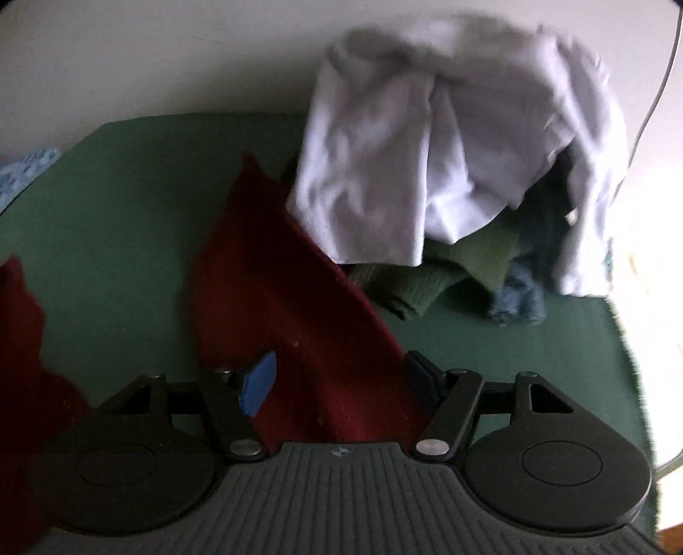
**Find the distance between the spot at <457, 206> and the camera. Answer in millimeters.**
196 millimeters

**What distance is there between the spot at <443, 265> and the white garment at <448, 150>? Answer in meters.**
0.079 meters

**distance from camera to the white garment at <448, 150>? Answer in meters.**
0.192 meters

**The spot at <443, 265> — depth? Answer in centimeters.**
20.0 centimeters

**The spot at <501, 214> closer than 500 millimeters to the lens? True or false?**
True

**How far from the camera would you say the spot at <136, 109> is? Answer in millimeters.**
431 millimeters

